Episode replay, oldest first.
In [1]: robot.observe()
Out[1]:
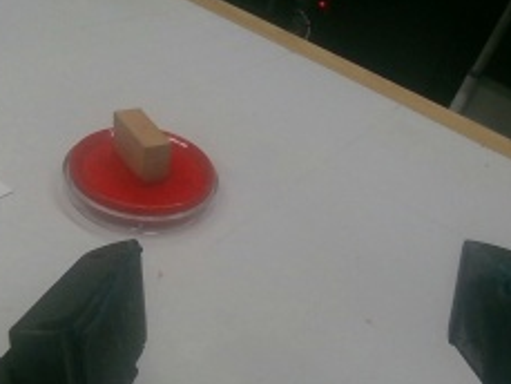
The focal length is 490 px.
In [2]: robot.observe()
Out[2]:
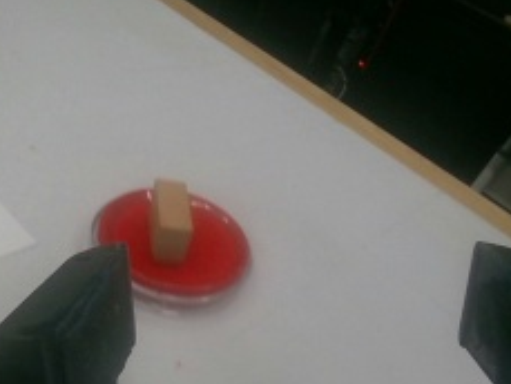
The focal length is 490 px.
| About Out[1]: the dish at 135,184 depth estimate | 245 millimeters. |
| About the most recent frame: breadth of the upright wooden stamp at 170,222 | 16 millimeters. |
